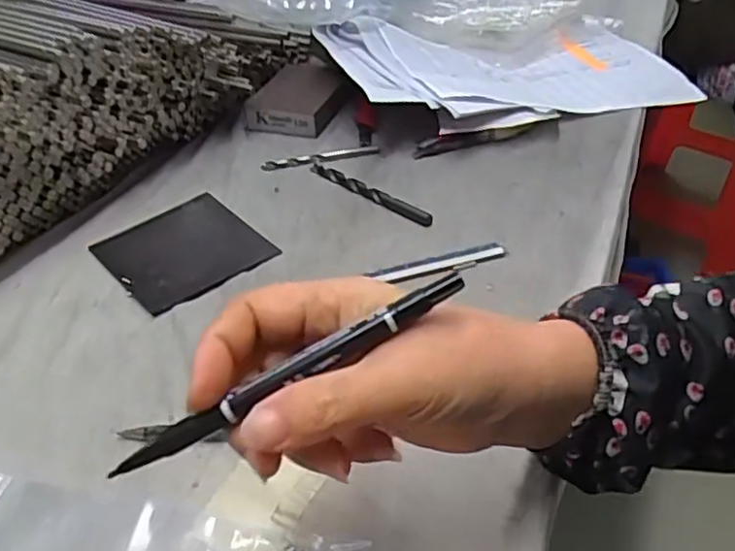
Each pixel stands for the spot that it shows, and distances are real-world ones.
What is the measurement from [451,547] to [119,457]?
176 millimetres

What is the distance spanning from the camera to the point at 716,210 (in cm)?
148.9

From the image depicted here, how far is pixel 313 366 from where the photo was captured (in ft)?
0.719

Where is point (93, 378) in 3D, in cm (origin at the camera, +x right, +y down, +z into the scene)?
(-15.9, 6.0, 38.5)

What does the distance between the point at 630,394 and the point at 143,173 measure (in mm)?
441

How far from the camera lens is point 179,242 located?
0.477 metres

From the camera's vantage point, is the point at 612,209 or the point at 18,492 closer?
the point at 18,492

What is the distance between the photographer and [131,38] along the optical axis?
483 mm

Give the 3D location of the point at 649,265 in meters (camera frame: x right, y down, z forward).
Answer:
(0.608, -0.022, 1.381)

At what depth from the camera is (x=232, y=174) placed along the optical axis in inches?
21.40

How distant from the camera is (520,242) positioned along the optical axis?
46.2 centimetres

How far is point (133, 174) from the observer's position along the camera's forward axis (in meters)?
0.549

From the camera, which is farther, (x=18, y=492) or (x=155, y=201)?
(x=155, y=201)

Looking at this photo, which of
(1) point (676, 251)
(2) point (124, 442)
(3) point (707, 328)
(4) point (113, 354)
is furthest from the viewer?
(1) point (676, 251)

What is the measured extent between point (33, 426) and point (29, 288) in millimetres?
118

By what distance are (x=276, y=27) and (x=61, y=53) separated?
21.7 cm

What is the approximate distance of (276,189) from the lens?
52.7cm

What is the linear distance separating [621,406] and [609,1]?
0.826m

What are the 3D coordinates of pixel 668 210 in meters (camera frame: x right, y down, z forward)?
(0.707, -0.152, 1.502)

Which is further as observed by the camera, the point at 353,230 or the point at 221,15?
the point at 221,15

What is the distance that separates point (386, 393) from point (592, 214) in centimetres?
32.9

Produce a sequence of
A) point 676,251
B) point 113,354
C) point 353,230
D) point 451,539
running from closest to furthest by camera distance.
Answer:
point 451,539 < point 113,354 < point 353,230 < point 676,251

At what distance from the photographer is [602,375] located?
0.802ft
